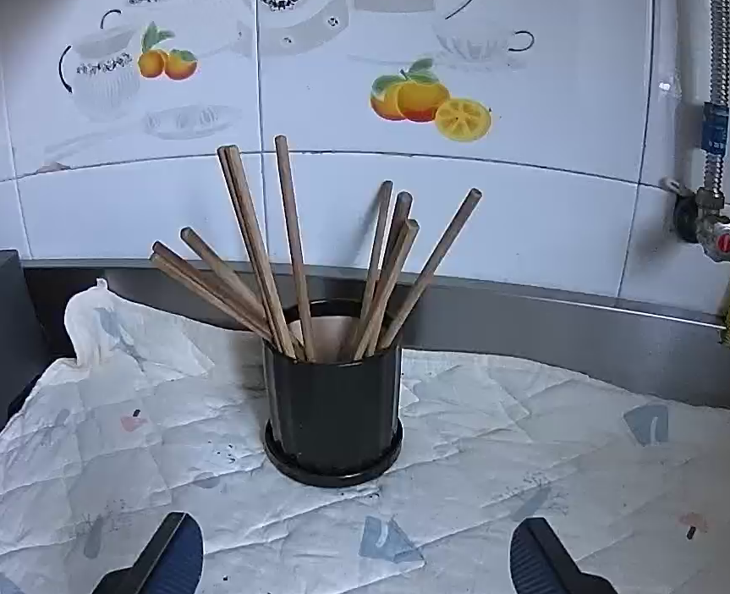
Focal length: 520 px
- What margin of depth does pixel column 91, row 325 have over pixel column 403, row 46?
- ~10.6 cm.
- Please estimate how far pixel column 567, row 503 lies from pixel column 310, row 135.
- ~36.7 cm.
- Say the depth of pixel column 536, row 118.
- ~39.4 cm.
- what depth is pixel column 310, row 135 at
- ~43.8 cm.
- depth of pixel column 328, row 68 relative to pixel column 567, row 503, how much more
- ~6.0 cm.
- distance camera pixel column 500, row 134
- ~40.5 cm.
